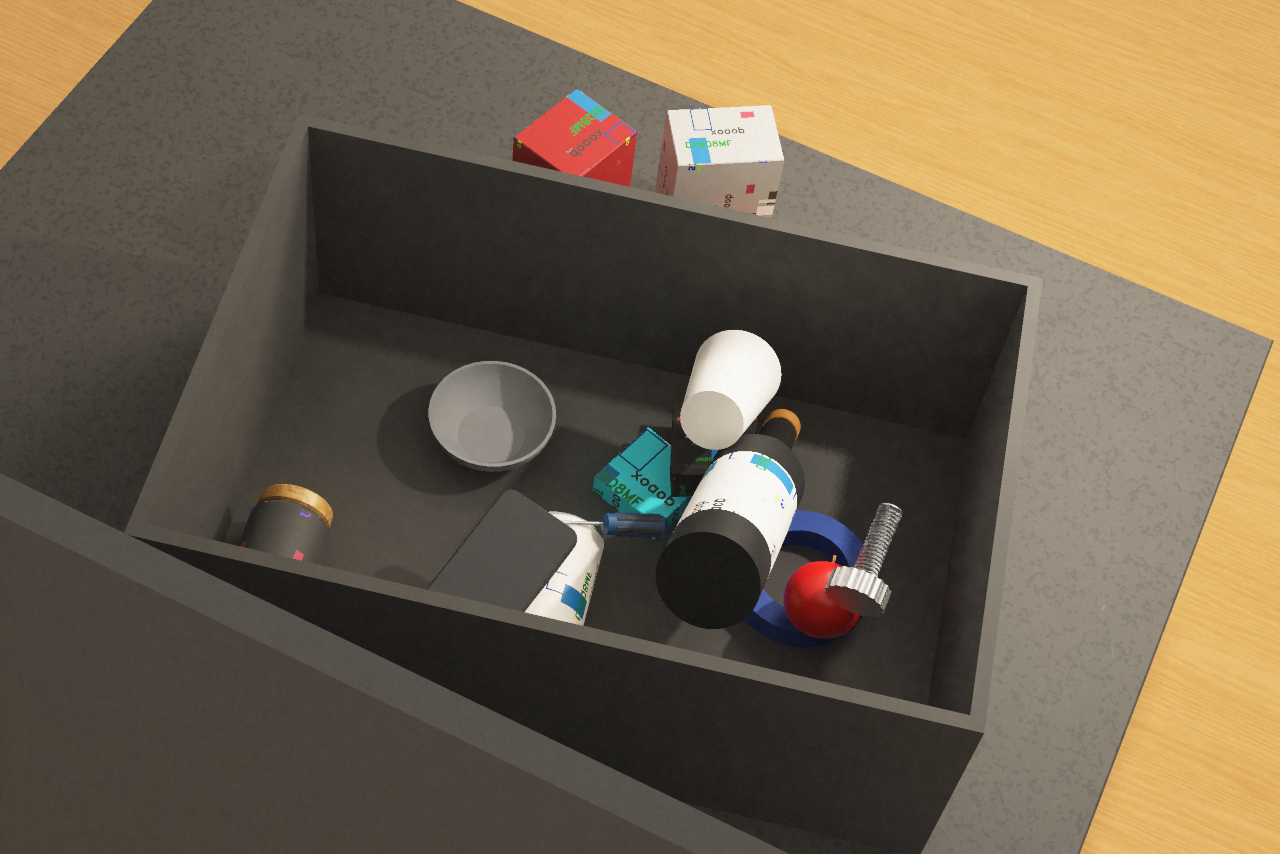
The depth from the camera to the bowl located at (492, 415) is 6 ft.
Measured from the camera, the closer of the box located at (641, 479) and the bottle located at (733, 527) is the bottle.
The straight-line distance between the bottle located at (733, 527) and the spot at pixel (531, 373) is 1 ft.
